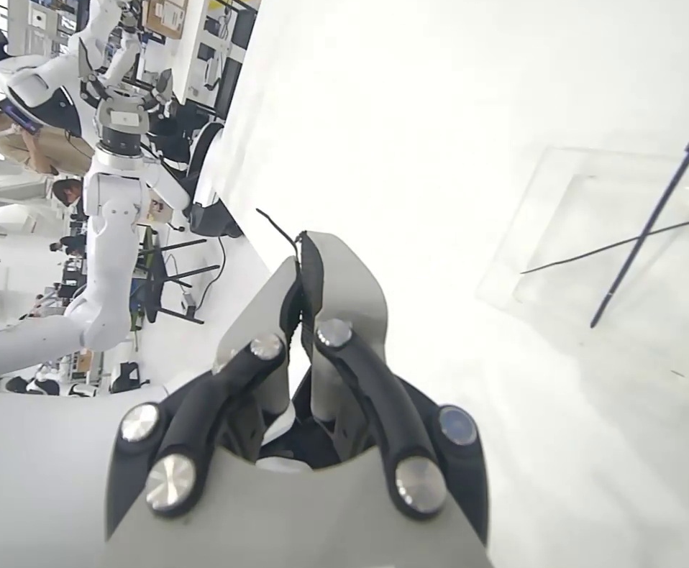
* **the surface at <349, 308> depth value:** 9.8 cm
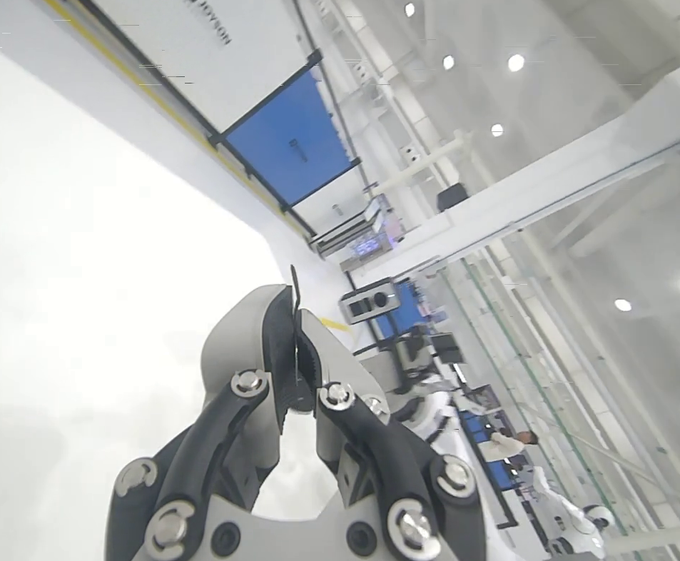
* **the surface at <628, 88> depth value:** 287.4 cm
